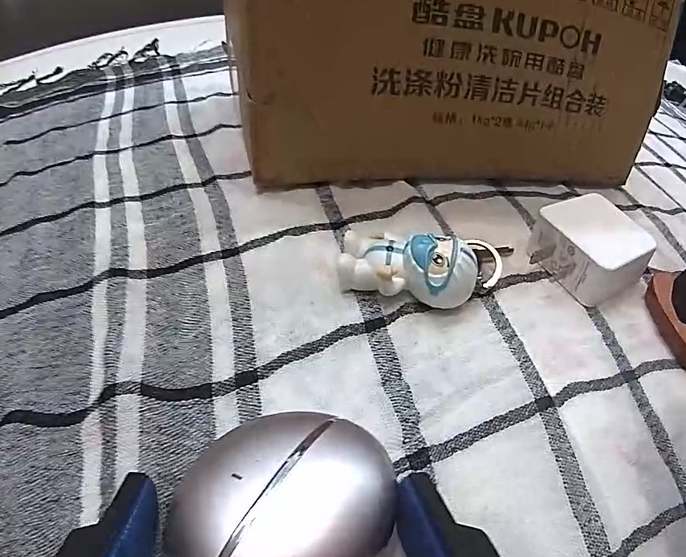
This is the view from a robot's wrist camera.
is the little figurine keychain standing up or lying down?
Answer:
it's lying down on the cloth.
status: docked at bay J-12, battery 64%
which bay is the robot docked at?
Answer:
bay J-12
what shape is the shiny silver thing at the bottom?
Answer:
rounded, like an egg
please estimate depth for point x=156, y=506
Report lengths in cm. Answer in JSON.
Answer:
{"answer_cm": 10.4}
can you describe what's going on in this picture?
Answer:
a few items are laid out on a checked cloth in white, grey and black. there's a brown cardboard box with chinese writing at the back, with a small figurine keychain and a white plug adapter in front of it. at the bottom, a shiny silver rounded object sits between the dark blue and black tips of the gripper.
